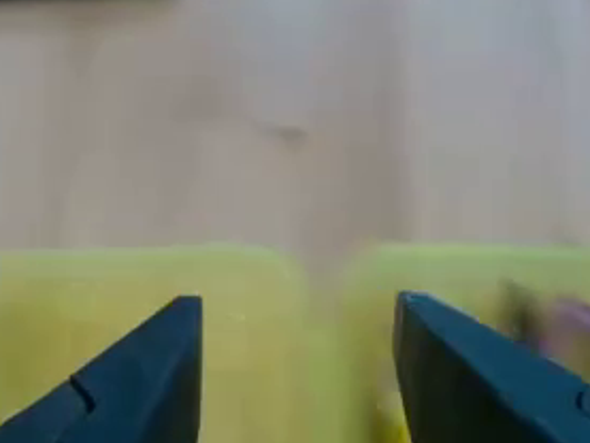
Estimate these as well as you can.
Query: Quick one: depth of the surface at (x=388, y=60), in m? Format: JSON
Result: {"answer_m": 0.327}
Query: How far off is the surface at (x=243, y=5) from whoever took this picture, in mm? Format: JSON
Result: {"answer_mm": 331}
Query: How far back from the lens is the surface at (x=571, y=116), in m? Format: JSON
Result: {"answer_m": 0.325}
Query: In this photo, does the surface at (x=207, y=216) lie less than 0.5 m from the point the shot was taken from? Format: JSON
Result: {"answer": true}
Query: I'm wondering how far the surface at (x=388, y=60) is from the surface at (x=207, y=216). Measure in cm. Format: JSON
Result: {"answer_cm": 11.4}
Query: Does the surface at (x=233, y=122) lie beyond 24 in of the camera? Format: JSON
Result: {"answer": false}
